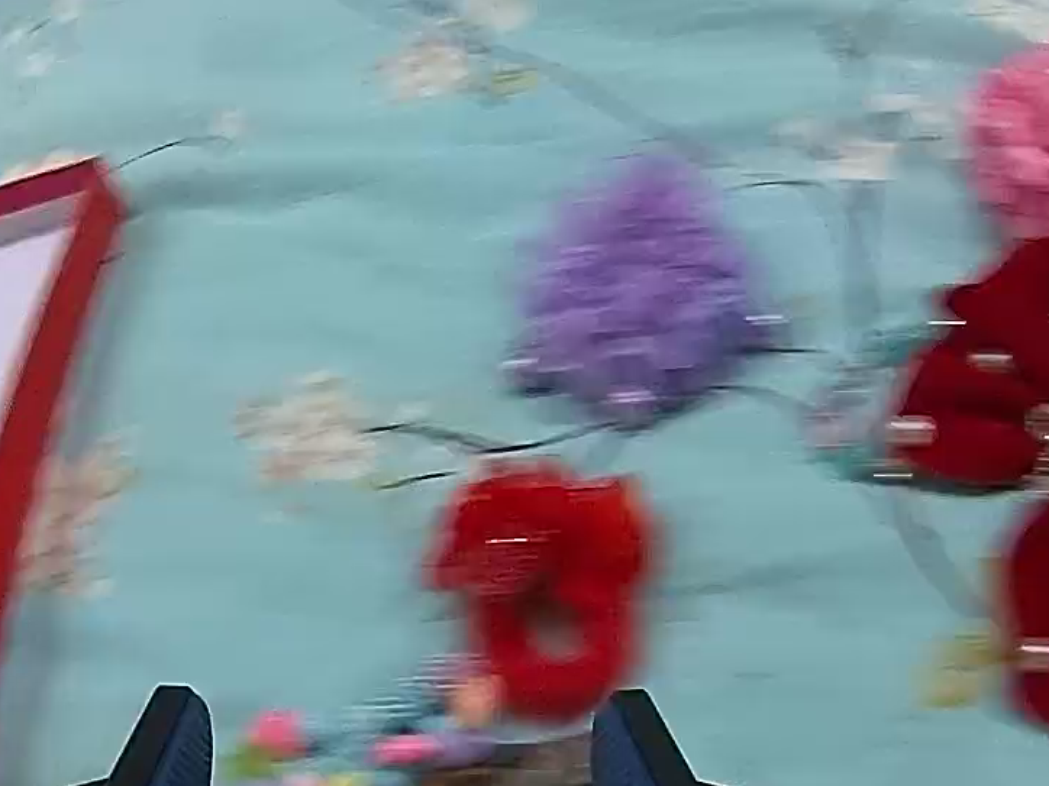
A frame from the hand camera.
How wide is the red fabric flower at [539, 552], so I know how far to open the claw?
a: 1 inch
b: 3 inches
c: 2 inches
c: 2 inches
Compute the norm of the vector from the red fabric flower at [539, 552] to the purple fabric flower at [636, 310].
a: 1 inch
b: 3 inches
b: 3 inches
